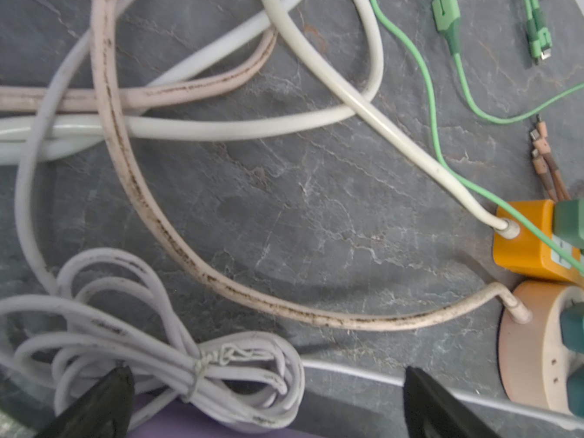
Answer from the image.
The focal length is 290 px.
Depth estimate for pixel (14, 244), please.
Around 9.3 centimetres.

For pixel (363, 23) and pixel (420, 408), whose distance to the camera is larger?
Pixel (363, 23).

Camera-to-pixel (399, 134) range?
Around 15.4 centimetres.

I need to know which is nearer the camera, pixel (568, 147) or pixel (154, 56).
Pixel (154, 56).

